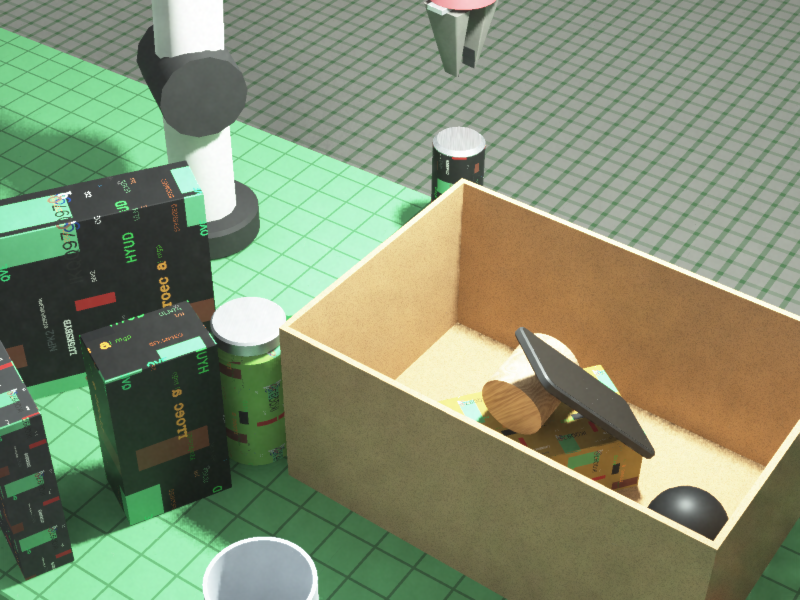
Where along the depth axis is the box at x=158, y=410, counting from the camera, in inches? No need to be exact. 42 in.
Where along the depth axis is the jar at x=251, y=378, counting from the camera, in inches? No need to be exact. 43 in.
Where along the depth axis is the point at x=370, y=456, counting from the camera, in inches? No need to be exact. 42 in.
Where along the depth axis is the point at x=702, y=0, counting from the camera, in inches? No need to be exact. 132 in.
Where along the depth axis is the point at x=748, y=587, counting from the camera, in inches? No need to be exact. 42 in.
Where along the depth axis is the phone at x=583, y=393, counting from the camera, in inches? No need to be exact. 41 in.
The jar at x=251, y=378 from the point at x=370, y=456, distance, in inches? No need to be exact. 5 in.
From the viewpoint of this shot, is the cylinder at x=521, y=392 under 28 in away? No.
